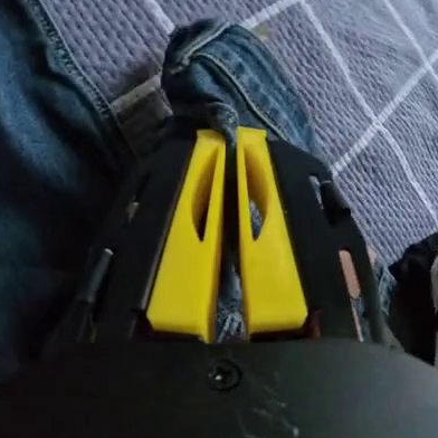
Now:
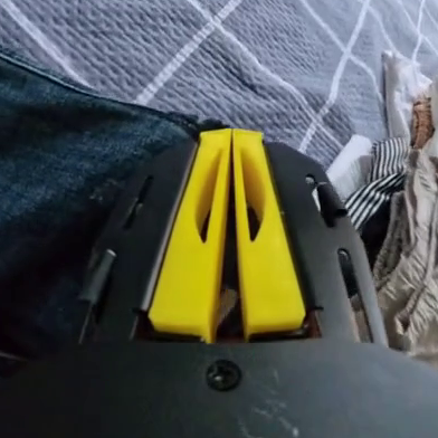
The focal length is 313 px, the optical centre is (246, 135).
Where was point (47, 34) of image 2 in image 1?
[335, 44]
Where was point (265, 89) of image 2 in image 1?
out of view
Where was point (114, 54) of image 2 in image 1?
[374, 72]
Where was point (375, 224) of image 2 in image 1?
out of view
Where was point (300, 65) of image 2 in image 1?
out of view
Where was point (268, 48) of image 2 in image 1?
out of view
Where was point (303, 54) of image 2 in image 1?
out of view
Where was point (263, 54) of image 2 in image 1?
out of view
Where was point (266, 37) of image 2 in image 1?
out of view
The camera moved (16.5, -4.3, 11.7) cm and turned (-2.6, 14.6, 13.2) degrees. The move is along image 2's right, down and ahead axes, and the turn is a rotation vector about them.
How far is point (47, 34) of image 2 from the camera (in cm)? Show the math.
In image 1: (335, 44)
Lens distortion: too large to triangulate
Depth by eye ≈ 24.2 cm
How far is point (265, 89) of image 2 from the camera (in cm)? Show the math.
In image 1: out of view, so can't triangulate
Depth by eye ≈ 36.5 cm
